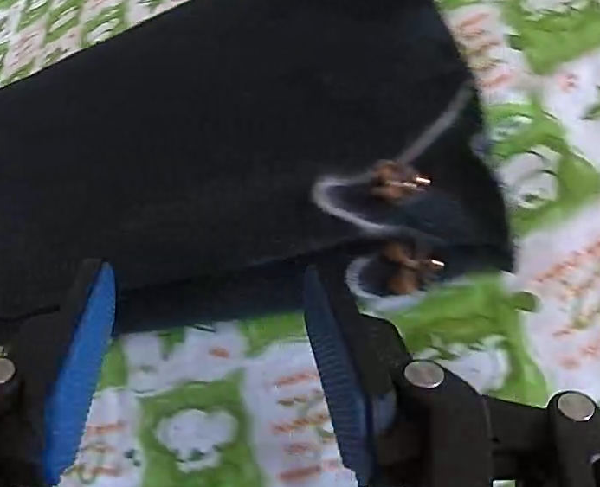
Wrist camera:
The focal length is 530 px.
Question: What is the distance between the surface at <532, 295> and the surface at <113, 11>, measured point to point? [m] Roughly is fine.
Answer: 0.28 m

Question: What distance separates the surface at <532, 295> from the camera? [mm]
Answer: 142 mm

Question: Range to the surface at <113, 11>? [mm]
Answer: 285 mm

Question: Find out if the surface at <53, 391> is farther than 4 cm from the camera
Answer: yes

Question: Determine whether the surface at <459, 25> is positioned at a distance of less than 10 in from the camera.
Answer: yes

